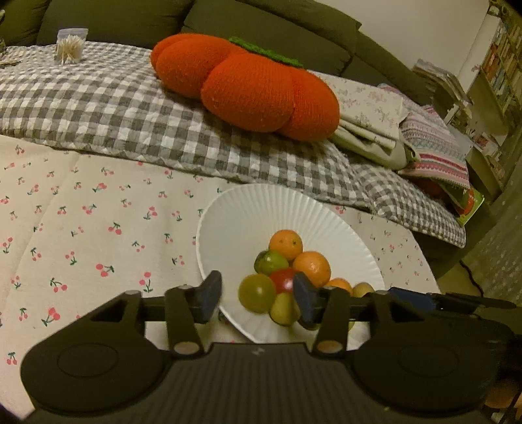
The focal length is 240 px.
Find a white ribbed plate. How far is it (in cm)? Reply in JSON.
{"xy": [238, 224], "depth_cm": 24.4}
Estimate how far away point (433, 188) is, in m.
0.62
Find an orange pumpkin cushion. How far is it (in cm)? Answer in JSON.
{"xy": [256, 93], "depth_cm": 28.1}
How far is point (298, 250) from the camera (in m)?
0.24
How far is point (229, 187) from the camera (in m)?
0.32
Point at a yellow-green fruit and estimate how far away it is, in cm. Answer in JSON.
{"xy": [256, 293], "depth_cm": 18.1}
